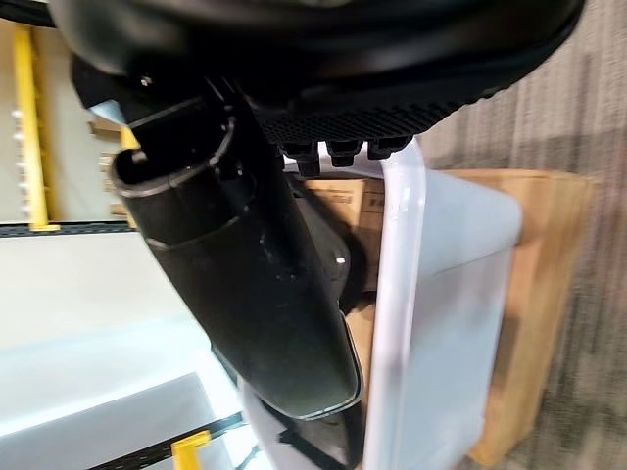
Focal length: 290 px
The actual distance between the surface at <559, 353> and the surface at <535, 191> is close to 33.8cm.
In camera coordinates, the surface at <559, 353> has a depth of 55.6cm.
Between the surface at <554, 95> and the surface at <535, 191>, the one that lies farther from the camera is the surface at <554, 95>.
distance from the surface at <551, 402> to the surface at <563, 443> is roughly 7.9cm
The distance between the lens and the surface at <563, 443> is 57.4cm.
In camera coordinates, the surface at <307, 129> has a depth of 7.4cm.
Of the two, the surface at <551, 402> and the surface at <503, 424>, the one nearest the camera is the surface at <503, 424>.
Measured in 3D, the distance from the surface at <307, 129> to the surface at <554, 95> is 71.5cm.
